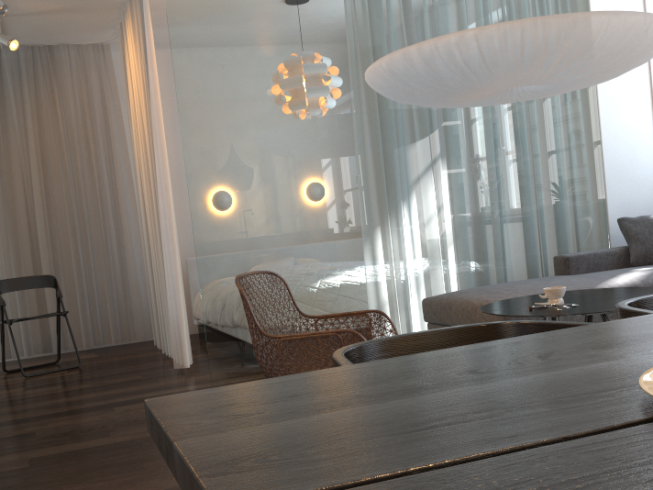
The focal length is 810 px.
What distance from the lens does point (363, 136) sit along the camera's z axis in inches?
199

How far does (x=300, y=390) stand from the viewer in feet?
3.53

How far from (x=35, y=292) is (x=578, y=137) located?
4.77 meters

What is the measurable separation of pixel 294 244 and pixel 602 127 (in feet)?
7.70

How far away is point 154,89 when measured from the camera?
5.49 meters

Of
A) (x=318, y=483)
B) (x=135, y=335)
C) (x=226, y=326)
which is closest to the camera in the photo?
(x=318, y=483)

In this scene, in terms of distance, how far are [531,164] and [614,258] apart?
81 cm

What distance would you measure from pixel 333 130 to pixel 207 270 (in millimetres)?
1150

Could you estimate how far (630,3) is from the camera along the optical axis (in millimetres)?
5715

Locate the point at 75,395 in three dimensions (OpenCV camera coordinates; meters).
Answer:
(-1.62, 0.97, 5.17)

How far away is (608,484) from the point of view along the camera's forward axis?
0.59m

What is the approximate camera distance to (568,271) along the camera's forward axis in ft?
16.8

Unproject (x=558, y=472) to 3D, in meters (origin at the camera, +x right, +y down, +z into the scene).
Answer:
(0.18, 0.18, 0.63)

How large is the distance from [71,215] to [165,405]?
6.55 m

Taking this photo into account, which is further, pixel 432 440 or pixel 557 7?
pixel 557 7

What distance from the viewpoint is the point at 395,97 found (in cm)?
412

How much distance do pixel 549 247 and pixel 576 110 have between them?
95 cm

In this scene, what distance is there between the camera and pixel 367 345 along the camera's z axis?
1505mm

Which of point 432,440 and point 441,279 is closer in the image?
point 432,440

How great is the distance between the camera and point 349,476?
2.23 feet

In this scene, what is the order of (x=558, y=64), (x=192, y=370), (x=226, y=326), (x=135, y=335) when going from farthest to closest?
1. (x=135, y=335)
2. (x=192, y=370)
3. (x=226, y=326)
4. (x=558, y=64)

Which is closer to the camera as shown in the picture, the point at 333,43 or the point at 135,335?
the point at 333,43

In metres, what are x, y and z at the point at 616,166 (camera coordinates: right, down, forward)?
(2.01, -0.54, 5.66)
